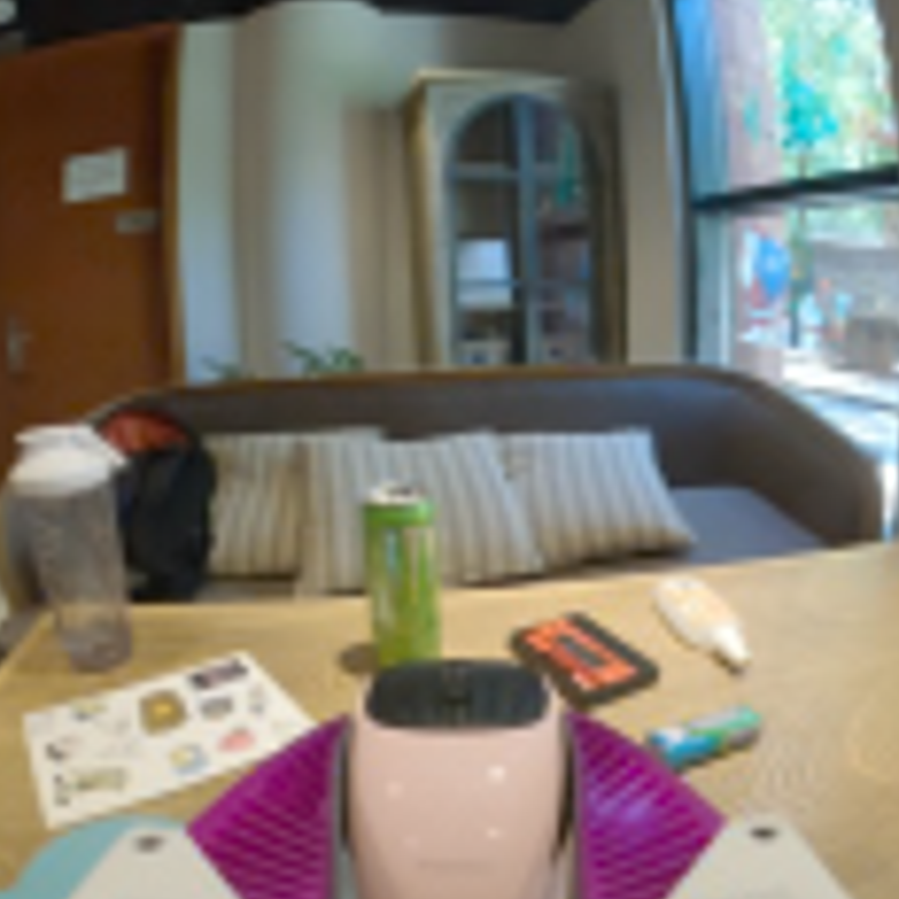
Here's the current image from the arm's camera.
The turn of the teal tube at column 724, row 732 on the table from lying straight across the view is 17 degrees.
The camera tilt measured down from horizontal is 14 degrees.
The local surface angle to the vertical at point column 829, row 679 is 90 degrees.
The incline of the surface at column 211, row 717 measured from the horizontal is 1 degree.
